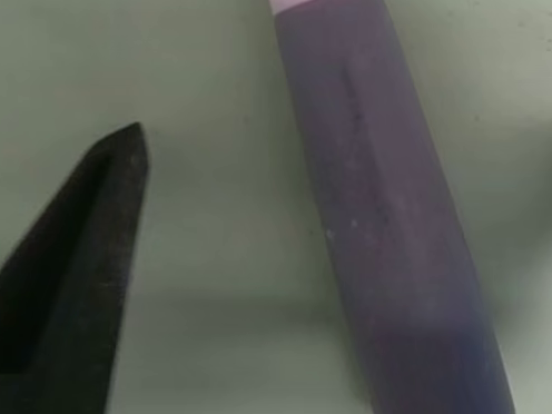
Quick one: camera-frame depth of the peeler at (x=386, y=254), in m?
It's roughly 0.11 m from the lens.
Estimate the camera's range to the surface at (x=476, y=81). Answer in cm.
12 cm or so.
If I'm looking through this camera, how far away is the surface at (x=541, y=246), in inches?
I'd estimate 5 in.
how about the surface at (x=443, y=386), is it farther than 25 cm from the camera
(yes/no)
No
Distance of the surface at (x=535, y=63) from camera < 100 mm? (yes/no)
No
